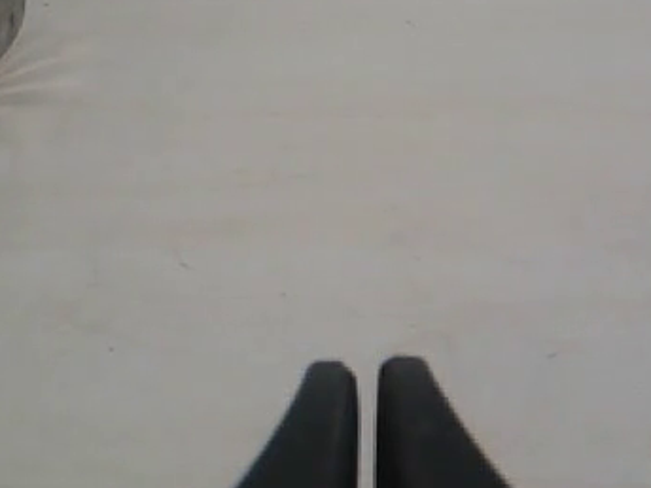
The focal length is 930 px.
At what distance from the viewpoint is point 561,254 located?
37.1 cm

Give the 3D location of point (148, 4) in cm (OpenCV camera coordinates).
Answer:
(-10.7, -14.6, 56.5)

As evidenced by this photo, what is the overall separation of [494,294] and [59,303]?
0.560 feet

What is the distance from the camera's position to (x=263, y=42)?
520 millimetres

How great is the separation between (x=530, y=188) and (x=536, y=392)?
113 millimetres

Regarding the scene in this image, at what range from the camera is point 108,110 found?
479mm

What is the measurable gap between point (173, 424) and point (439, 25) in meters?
0.29

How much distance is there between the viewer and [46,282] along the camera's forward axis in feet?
1.27

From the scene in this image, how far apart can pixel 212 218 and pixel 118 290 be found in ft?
0.17

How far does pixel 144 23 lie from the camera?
0.55 meters

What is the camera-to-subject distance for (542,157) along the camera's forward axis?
16.49 inches

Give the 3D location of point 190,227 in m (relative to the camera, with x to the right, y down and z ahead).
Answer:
(-0.058, -0.007, 0.404)

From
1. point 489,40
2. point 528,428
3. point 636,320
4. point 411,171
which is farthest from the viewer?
point 489,40

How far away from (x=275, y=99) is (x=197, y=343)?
0.17 m

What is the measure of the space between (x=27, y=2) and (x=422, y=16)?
246mm

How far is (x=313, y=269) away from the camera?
0.38 meters

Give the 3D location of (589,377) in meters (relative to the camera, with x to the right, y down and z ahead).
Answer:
(0.092, 0.046, 0.325)

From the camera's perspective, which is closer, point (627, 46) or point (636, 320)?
point (636, 320)

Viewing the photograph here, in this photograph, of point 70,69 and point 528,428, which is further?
point 70,69

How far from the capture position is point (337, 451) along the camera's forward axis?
9.4 centimetres

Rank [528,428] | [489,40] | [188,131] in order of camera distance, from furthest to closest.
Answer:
[489,40]
[188,131]
[528,428]

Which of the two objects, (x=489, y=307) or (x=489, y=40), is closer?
(x=489, y=307)

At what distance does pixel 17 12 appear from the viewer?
0.47m
